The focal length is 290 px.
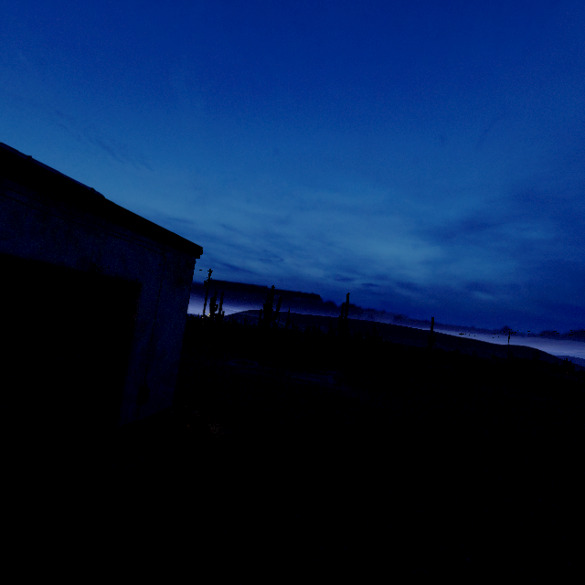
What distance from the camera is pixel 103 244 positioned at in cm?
421

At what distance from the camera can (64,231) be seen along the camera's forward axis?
3.67 metres

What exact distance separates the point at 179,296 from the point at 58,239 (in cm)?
255

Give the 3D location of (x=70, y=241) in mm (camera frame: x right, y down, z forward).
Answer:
(-2848, -652, 3758)

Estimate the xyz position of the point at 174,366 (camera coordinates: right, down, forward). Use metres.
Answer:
(-2.44, 1.53, 6.02)

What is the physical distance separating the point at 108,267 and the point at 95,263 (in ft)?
0.70

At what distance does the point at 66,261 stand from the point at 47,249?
0.86ft

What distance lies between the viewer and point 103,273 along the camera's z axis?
4.26 meters

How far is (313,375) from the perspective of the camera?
67.7ft

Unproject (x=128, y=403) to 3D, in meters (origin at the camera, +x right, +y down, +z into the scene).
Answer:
(-2.77, 1.87, 4.94)

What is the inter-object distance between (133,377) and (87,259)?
2153 mm

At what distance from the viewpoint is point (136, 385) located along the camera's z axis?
5078mm

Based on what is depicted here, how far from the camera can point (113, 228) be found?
4348mm

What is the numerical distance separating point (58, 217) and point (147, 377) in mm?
3019

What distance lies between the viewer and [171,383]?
598 cm

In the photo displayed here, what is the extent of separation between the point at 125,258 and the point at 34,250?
1.28 metres

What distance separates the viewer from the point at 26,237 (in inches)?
129

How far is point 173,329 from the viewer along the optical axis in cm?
588
